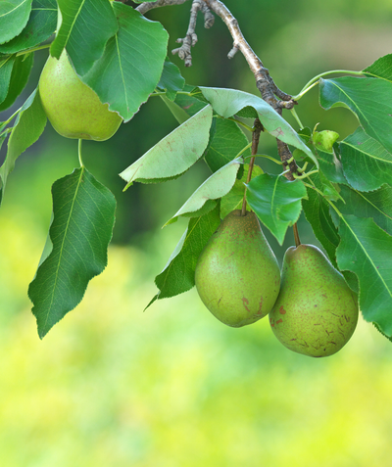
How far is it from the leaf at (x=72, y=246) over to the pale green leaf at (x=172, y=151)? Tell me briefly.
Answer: About 14.0 cm, straight-line.
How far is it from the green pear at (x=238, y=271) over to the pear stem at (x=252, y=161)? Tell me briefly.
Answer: About 7.9 cm, straight-line.
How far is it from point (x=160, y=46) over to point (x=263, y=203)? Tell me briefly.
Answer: About 13.0 cm, straight-line.
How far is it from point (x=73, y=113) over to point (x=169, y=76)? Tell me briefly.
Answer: About 7.6 cm, straight-line.
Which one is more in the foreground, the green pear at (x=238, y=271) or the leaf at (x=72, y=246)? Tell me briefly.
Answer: the green pear
